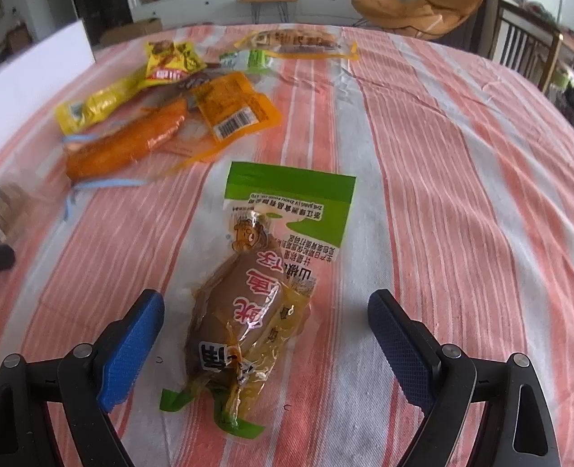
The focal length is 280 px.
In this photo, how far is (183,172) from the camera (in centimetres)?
16.7

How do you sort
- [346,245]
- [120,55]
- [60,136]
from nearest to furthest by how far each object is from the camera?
[346,245] < [60,136] < [120,55]

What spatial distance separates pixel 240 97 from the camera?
186mm

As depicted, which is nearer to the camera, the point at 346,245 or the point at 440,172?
the point at 346,245

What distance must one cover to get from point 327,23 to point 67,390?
2704 mm

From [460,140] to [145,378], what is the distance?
261 mm

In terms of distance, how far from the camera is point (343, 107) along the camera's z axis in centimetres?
20.9

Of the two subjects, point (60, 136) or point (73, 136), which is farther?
point (60, 136)

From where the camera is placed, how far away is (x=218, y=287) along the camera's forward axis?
10.0 cm

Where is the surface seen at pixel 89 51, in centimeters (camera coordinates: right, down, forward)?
(-34.8, -32.4, 32.6)

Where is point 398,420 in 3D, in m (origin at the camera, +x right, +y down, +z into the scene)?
(0.046, 0.075, 0.088)

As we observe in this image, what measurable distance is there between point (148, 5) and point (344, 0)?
1.938 metres

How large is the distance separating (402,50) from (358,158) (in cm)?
28.3

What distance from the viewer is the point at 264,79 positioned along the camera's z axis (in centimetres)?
23.9

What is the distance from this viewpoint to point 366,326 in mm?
112

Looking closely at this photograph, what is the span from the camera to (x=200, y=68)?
0.748ft

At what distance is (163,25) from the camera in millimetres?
2043

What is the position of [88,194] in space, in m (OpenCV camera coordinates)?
(-0.138, -0.026, 0.158)

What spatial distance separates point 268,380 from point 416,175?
14.5cm

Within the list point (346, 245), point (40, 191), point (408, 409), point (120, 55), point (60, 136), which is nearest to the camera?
point (408, 409)

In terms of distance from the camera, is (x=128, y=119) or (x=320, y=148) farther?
(x=128, y=119)

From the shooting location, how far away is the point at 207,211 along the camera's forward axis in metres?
0.149

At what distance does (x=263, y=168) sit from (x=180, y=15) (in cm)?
295.8
